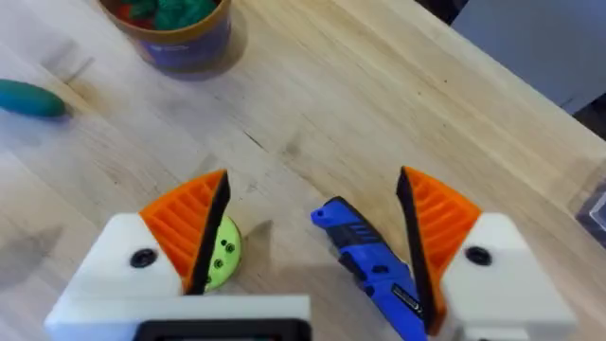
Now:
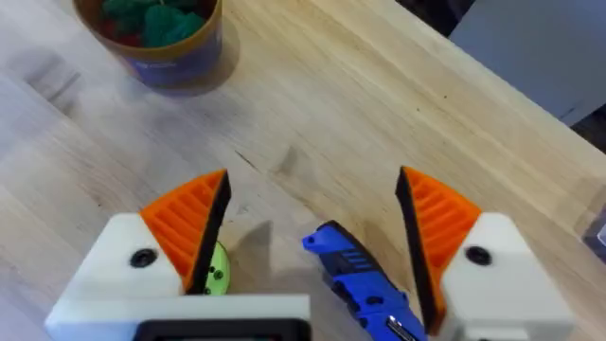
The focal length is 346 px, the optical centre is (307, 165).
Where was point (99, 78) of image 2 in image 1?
[113, 62]
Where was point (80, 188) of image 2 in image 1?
[97, 167]
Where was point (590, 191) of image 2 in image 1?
[583, 172]
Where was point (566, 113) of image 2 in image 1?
[567, 101]
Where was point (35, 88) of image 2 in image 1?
[51, 72]
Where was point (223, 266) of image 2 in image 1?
[235, 240]
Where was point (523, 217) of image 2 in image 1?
[519, 195]
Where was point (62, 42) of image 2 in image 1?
[76, 27]
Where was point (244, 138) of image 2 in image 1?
[253, 120]
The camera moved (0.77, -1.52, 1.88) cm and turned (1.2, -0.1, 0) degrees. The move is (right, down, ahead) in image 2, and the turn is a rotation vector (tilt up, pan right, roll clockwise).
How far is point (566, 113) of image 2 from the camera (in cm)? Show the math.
In image 1: (567, 101)
Lens distortion: small
Without the rotation = (567, 101) rotated by (-1.2, 0.1, 0) degrees = (567, 108)
Parallax in y = 108 − 113 = -5 px, too small to triangulate
Depth by eye ≈ 137.3 cm
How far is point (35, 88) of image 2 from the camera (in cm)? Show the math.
In image 1: (51, 72)
Lens distortion: small
Without the rotation = (51, 72) rotated by (-1.2, 0.1, 0) degrees = (53, 80)
Parallax in x = 53 − 35 = 18 px
Pixels from centre = 53 − 307 = -254 px
Depth = (focal length × move right − pixels from centre × move ahead) / parallax = (346 × 0.77 − (-254) × 1.88) / 18 = (266.42 − (-477.52)) / 18 = 743.94 / 18 = 41.3 cm
